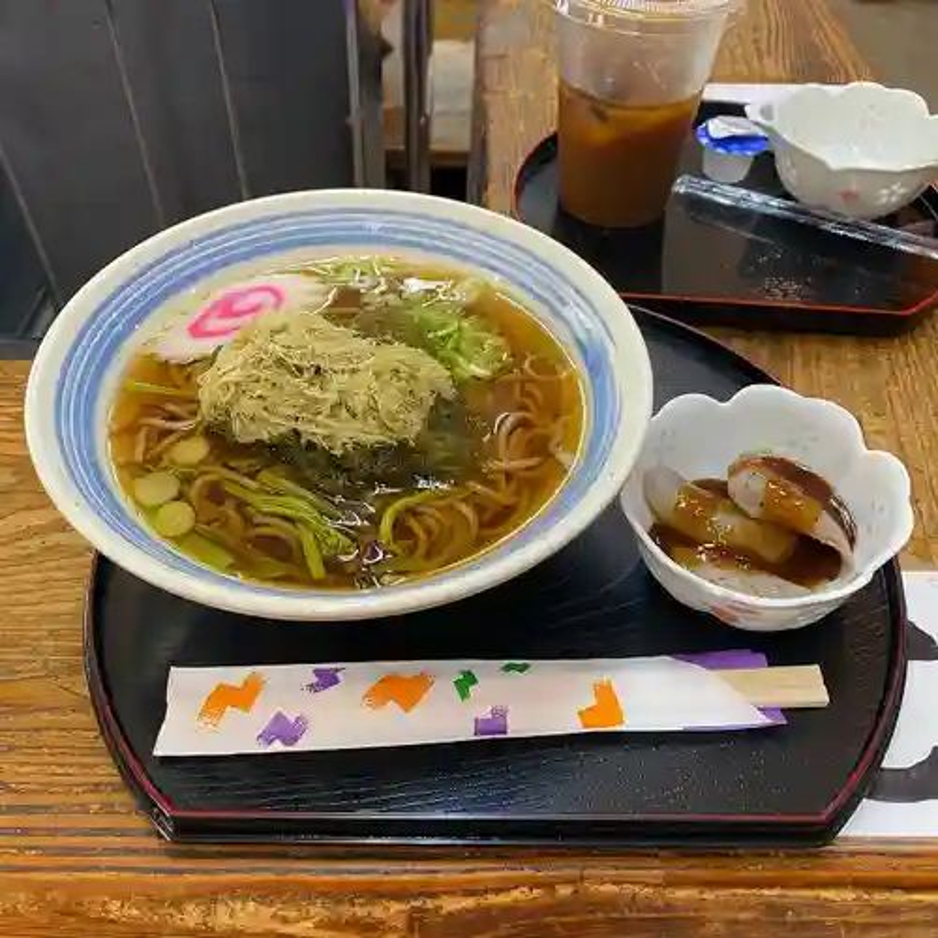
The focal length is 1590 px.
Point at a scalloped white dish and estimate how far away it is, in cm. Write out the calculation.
Position in the image: (798, 441)
Opposite edges: (640, 456), (910, 528)
Size in the image = √((910 − 640)² + (528 − 456)²) = 279 px
Real size ≈ 9.8 cm
Distance = focal length × real size / size in the image = 1590 × 9.8 / 279 = 55.8 cm
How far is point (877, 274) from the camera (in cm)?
68.7
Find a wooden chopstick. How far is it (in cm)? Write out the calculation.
Position in the image: (779, 685)
Opposite edges: (713, 672), (826, 691)
Size in the image = √((826 − 713)² + (691 − 672)²) = 115 px
Real size ≈ 3.7 cm
Distance = focal length × real size / size in the image = 1590 × 3.7 / 115 = 51.2 cm
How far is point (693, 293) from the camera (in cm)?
67.9
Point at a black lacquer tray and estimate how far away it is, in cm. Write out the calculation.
Position in the image: (514, 771)
Opposite edges: (104, 726), (903, 676)
Size in the image = √((903 − 104)² + (726 − 676)²) = 801 px
Real size ≈ 25.2 cm
Distance = focal length × real size / size in the image = 1590 × 25.2 / 801 = 50.0 cm
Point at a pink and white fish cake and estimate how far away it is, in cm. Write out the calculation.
Position in the image: (237, 314)
Opposite edges: (154, 347), (325, 284)
Size in the image = √((325 − 154)² + (347 − 284)²) = 182 px
Real size ≈ 7.0 cm
Distance = focal length × real size / size in the image = 1590 × 7.0 / 182 = 61.2 cm
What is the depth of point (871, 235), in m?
0.71
